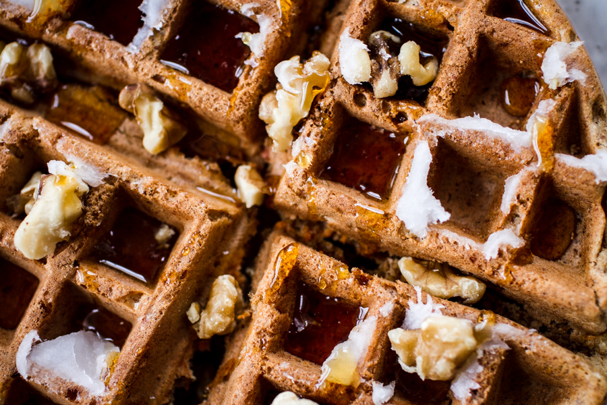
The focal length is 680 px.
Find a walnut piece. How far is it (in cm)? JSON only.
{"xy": [293, 96], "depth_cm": 14.6}
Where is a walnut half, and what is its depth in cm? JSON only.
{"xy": [152, 118], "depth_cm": 15.8}
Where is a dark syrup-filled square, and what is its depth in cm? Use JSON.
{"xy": [365, 158], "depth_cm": 15.1}
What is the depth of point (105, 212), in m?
0.15
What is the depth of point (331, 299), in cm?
14.7
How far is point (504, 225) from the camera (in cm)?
13.9
